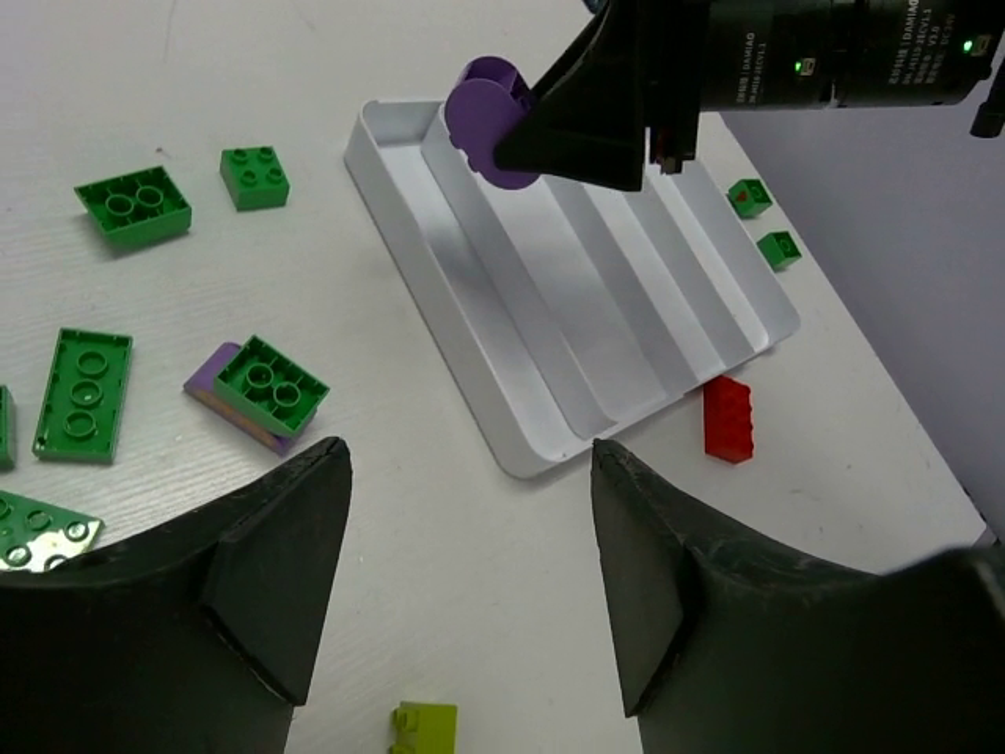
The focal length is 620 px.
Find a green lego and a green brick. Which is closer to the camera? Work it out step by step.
Green lego: at (253, 173), depth ≈ 37.1 cm
Green brick: at (85, 393), depth ≈ 29.9 cm
Compare the depths: 29.9 < 37.1
Closer to the camera: green brick
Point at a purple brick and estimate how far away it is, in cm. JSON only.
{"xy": [200, 384], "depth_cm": 31.4}
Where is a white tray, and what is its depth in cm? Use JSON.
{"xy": [581, 305], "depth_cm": 47.7}
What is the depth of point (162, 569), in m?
0.071
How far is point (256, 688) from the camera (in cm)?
9.3
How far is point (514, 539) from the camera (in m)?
0.379
